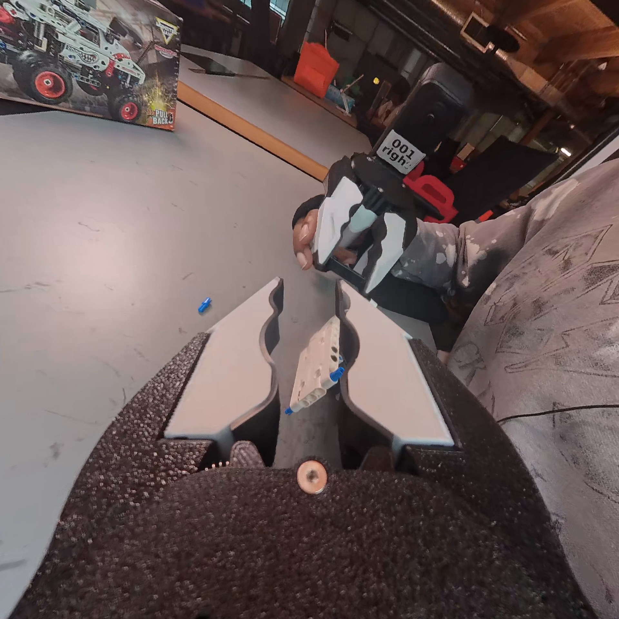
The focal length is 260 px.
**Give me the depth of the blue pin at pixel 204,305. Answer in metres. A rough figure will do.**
It's roughly 0.23 metres from the lens.

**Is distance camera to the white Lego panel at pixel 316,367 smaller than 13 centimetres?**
No

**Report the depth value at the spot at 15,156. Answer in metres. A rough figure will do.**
Its depth is about 0.25 metres.

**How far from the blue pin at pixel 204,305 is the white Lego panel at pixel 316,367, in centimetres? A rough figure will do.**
It comes to 12 centimetres.

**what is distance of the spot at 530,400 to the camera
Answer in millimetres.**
The camera is 210 millimetres from the spot at 530,400.

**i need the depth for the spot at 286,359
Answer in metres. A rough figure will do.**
It's roughly 0.24 metres from the lens.

